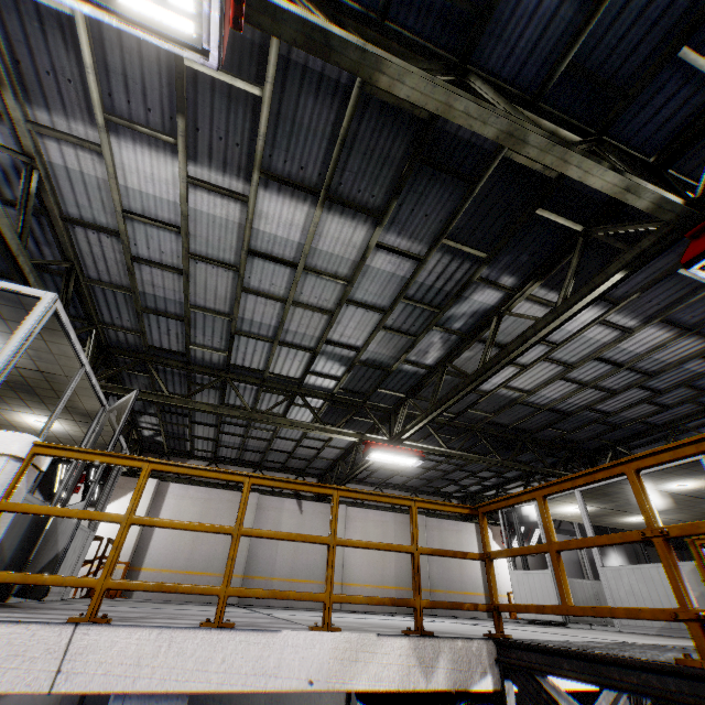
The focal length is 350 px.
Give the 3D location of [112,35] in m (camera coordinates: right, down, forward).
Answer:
(-2.53, -3.35, 3.73)

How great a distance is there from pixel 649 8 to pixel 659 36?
31 cm

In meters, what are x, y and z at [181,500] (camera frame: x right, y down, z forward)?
(-6.74, 5.83, 13.87)

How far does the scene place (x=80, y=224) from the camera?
220 inches

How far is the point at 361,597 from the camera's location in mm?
3578

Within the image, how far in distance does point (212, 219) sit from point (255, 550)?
13005 mm

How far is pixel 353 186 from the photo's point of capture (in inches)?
195

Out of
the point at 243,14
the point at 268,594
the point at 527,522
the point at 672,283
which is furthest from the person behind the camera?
the point at 527,522

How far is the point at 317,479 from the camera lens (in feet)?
53.0

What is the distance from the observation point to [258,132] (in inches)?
172

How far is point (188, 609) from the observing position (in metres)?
6.18

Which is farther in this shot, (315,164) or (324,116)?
(315,164)

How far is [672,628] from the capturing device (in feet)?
22.3

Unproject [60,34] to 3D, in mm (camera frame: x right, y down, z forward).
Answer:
(-3103, -3372, 3740)

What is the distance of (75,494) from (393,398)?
1225 centimetres

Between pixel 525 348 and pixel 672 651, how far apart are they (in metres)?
3.84

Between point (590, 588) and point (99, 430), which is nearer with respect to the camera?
point (99, 430)

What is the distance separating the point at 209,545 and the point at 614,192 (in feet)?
51.1

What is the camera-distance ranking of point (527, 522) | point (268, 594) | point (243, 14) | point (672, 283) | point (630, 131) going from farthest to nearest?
point (527, 522)
point (672, 283)
point (630, 131)
point (268, 594)
point (243, 14)

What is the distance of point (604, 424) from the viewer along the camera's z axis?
10477 mm

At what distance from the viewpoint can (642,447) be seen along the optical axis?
469 inches

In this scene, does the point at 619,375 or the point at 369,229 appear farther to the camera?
the point at 619,375

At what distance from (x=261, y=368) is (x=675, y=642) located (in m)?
8.74
